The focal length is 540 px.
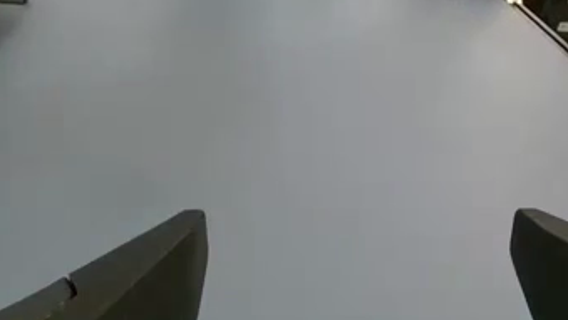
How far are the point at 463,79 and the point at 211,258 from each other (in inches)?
11.47

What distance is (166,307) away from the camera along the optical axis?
0.085 metres

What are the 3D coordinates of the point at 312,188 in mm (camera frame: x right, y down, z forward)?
(17, 17, 325)

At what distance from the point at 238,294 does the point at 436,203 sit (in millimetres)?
138

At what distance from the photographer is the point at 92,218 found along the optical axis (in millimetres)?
288

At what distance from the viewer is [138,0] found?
0.524 meters

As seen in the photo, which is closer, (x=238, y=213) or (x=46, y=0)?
(x=238, y=213)

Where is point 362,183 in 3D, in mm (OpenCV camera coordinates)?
(49, 14, 334)

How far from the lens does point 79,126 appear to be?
0.352m

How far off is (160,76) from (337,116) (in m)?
0.138

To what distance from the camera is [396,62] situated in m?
0.473

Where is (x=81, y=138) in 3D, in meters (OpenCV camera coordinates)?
(-0.126, -0.014, 0.342)

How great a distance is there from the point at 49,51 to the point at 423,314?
34.0cm

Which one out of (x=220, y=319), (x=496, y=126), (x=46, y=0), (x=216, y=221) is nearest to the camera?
(x=220, y=319)

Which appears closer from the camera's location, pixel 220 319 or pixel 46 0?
pixel 220 319

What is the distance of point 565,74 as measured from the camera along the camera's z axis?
491 mm

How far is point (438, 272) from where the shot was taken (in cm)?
28.1

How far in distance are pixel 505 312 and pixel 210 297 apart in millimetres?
143

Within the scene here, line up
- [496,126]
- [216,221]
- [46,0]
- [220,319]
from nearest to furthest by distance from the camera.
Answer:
[220,319] < [216,221] < [496,126] < [46,0]

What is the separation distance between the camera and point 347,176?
13.28 inches

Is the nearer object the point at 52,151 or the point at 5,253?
the point at 5,253

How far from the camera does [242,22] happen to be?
0.508 meters

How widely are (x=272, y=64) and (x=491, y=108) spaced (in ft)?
0.595
